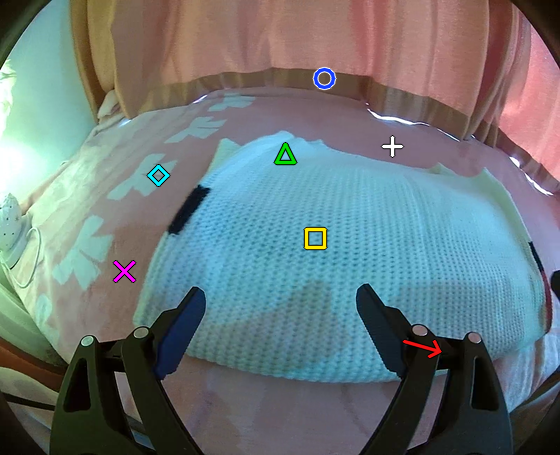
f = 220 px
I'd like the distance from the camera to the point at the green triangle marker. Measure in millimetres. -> 226mm
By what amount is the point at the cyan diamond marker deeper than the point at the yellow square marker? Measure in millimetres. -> 109mm
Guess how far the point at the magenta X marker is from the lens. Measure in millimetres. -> 171mm
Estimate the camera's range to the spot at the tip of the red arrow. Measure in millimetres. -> 51mm
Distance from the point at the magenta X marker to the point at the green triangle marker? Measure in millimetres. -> 210mm
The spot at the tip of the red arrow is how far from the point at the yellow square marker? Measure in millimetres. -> 112mm
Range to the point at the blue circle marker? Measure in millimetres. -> 402mm
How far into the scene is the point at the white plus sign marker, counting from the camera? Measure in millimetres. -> 304mm
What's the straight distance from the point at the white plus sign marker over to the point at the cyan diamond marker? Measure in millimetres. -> 366mm
